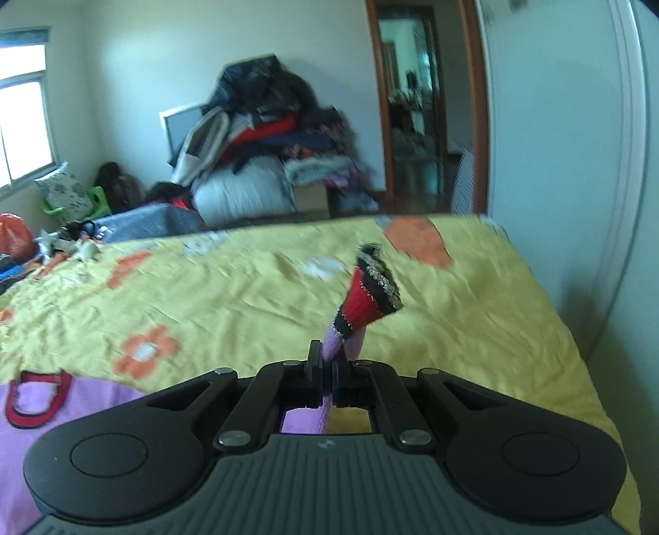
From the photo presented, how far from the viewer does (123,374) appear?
29.9 cm

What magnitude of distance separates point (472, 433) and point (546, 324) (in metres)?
0.299

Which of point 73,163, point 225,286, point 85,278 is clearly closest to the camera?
point 225,286

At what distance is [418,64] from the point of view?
120.46 inches

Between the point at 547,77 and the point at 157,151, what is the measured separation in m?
2.819

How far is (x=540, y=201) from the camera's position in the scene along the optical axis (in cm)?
69.3

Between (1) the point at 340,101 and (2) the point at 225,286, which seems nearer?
(2) the point at 225,286

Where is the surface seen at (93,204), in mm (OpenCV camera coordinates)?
(-1995, -599, 2019)

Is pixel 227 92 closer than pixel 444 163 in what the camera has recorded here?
Yes

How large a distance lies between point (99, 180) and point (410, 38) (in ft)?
12.545

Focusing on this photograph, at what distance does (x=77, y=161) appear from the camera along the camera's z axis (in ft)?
6.574

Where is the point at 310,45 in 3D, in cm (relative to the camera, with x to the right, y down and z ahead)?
(-11.6, -163.4, 175.0)

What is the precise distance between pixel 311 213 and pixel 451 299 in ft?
5.492

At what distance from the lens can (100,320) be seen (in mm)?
403

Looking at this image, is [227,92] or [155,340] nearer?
[155,340]

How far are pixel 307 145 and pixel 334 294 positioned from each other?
63.75 inches

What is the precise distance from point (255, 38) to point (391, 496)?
2524 millimetres

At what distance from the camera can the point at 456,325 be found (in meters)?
0.296

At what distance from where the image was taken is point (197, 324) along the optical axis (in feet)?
1.206

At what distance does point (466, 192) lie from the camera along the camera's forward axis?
4.490 ft

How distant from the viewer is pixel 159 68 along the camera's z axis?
1.882m

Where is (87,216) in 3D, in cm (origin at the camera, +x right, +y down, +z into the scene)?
(-196.0, -47.6, 191.8)

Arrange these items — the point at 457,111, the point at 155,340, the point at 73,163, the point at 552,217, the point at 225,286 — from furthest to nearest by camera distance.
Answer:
the point at 457,111
the point at 73,163
the point at 552,217
the point at 225,286
the point at 155,340
